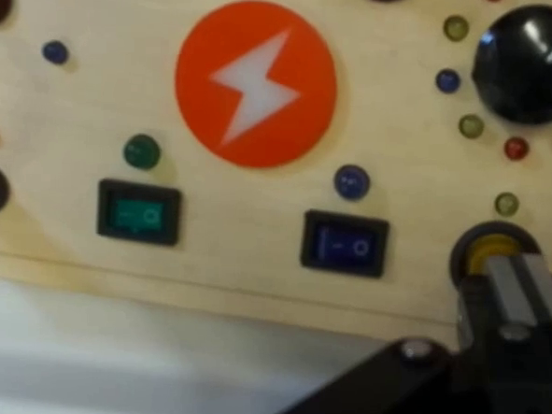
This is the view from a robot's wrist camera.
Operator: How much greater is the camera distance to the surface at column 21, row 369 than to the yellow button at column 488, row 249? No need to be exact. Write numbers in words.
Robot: six centimetres
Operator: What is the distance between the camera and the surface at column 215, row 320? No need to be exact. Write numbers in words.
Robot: twenty-one centimetres
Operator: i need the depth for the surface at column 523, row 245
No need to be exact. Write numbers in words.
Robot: sixteen centimetres
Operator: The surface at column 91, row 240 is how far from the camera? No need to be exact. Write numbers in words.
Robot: nineteen centimetres
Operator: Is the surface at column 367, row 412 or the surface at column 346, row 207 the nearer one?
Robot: the surface at column 367, row 412
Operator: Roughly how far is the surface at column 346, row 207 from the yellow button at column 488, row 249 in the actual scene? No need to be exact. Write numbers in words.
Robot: four centimetres
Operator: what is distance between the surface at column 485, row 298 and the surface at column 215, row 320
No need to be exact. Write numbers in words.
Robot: nine centimetres
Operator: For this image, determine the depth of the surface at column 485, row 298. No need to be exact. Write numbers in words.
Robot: fifteen centimetres
